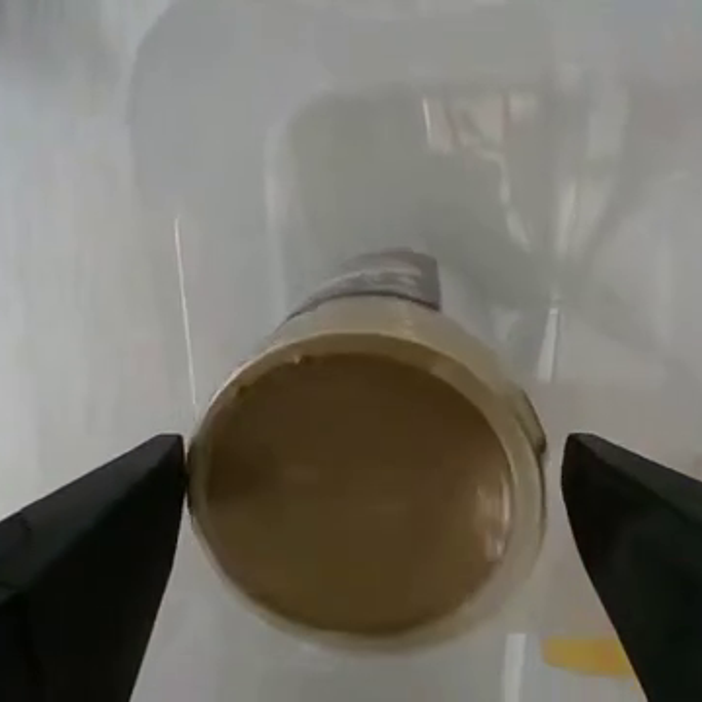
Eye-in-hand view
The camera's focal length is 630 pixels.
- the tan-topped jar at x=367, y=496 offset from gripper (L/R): Left 0.3 centimetres.
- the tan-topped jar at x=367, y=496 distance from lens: 10.3 centimetres.
